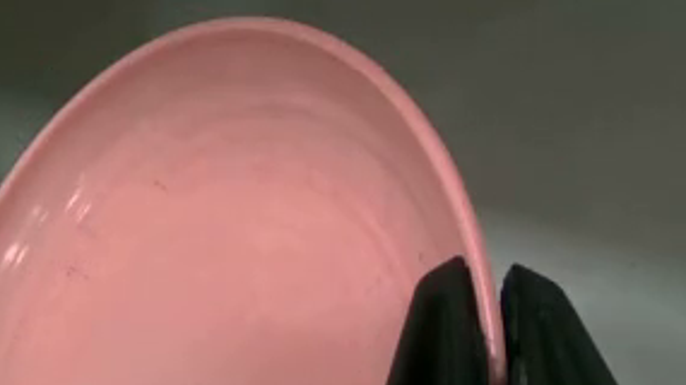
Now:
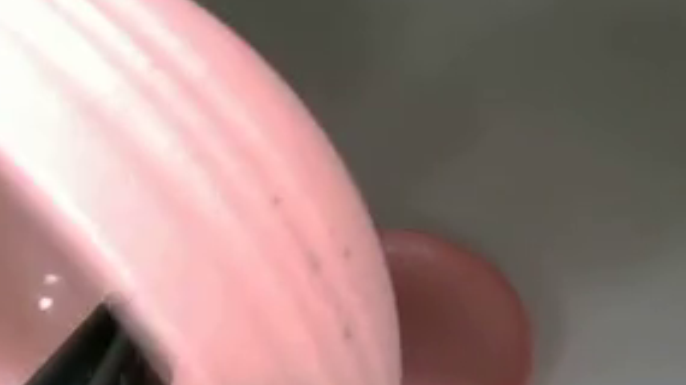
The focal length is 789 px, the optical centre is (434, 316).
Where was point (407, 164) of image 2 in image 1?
out of view
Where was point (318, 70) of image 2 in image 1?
out of view
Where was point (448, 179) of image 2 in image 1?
out of view
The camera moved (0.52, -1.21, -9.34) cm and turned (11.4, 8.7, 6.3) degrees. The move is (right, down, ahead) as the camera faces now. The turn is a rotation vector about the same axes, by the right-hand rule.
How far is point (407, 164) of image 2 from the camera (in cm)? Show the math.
In image 1: out of view, so can't triangulate
Estimated depth ≈ 45.4 cm
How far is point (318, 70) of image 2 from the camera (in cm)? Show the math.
In image 1: out of view, so can't triangulate
Estimated depth ≈ 51.8 cm
